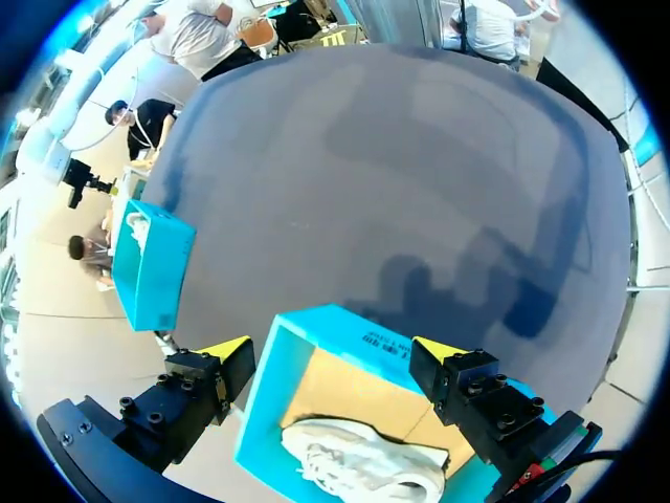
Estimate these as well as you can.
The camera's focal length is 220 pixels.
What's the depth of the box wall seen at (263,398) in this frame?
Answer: 235 millimeters
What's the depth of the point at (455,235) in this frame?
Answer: 284 millimeters
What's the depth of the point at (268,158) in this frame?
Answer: 429 millimeters
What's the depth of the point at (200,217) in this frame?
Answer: 495 millimeters
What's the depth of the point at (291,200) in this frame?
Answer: 391 millimeters
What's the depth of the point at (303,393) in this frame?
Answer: 333 millimeters
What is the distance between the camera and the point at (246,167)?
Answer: 452 millimeters
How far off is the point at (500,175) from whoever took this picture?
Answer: 261 millimeters
